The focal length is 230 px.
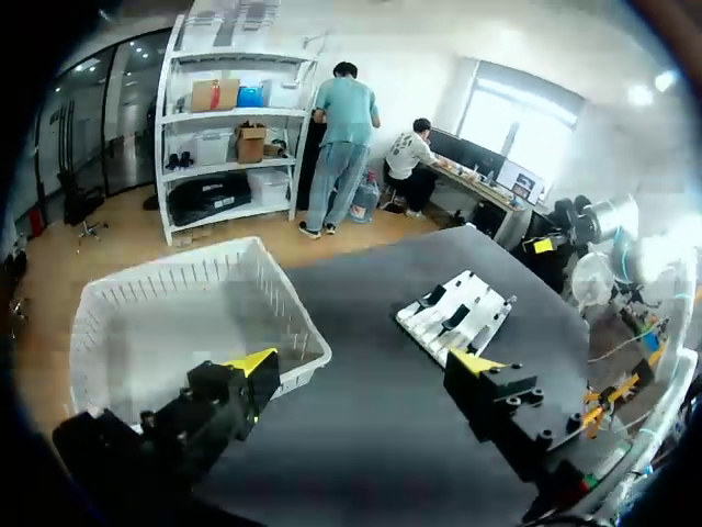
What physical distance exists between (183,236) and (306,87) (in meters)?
1.504

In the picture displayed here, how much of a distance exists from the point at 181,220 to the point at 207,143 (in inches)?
24.31

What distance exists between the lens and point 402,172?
236.8cm

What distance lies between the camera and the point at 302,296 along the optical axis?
0.379 meters

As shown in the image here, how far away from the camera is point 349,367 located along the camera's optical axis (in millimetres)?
297

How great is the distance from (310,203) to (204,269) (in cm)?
145.4

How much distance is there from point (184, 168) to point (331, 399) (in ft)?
5.793

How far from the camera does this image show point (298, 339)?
0.892ft

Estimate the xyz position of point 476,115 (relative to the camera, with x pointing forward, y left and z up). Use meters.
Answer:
(2.393, -1.600, 2.116)

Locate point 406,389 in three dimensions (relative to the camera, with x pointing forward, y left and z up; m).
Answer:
(0.286, -0.063, -0.168)

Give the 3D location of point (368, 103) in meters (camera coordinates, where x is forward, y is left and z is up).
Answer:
(1.313, -0.047, 1.146)

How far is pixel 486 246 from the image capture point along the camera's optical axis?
29.84 inches

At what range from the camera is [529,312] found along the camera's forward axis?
1.643 ft

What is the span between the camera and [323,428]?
0.219 meters

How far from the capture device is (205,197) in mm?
1463

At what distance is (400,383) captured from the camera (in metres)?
0.291

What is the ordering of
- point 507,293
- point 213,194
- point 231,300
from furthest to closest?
1. point 213,194
2. point 507,293
3. point 231,300

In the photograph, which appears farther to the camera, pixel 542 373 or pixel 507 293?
pixel 507 293

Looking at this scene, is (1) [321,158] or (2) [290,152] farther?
(2) [290,152]

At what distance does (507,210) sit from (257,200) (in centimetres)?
231.8

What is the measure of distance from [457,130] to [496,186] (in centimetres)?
108.3

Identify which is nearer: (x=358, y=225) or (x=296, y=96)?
(x=296, y=96)

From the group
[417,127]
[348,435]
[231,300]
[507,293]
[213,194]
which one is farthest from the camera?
[417,127]
